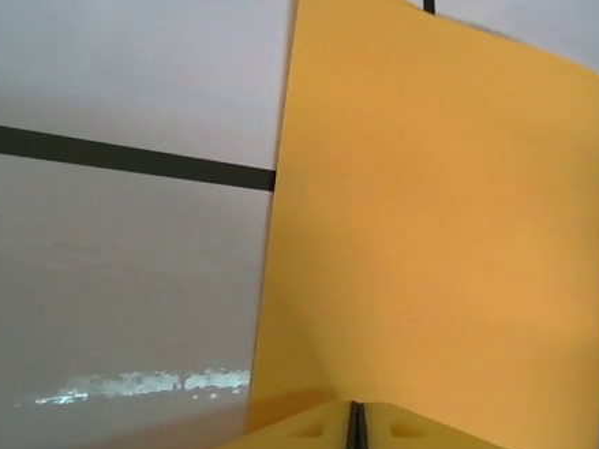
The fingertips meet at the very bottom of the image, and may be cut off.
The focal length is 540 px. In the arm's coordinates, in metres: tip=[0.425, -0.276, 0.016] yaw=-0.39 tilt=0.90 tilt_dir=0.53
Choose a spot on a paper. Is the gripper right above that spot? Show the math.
Paper: pixel (446, 228)
Where the gripper would land: (335, 423)
Offset right in the picture ~ 0.029 m
Offset up in the picture ~ 0.040 m
Picture right, in the arm's axes = (cos(yaw), sin(yaw)) = (cos(-0.39), sin(-0.39)) = (0.925, -0.380)
Picture up, in the arm's axes = (-sin(yaw), cos(yaw)) = (0.380, 0.925)
Move = offset right * picture right + offset up * picture up = 0.029 * (0.925, -0.380) + 0.040 * (0.380, 0.925) = (0.042, 0.026) m
New position = tip + move = (0.425, -0.276) + (0.042, 0.026) = (0.467, -0.250) m
Length of the move = sqrt(0.042**2 + 0.026**2) = 0.049 m
Lined up (within 0.02 m)? 0.049 >= 0.02, so no
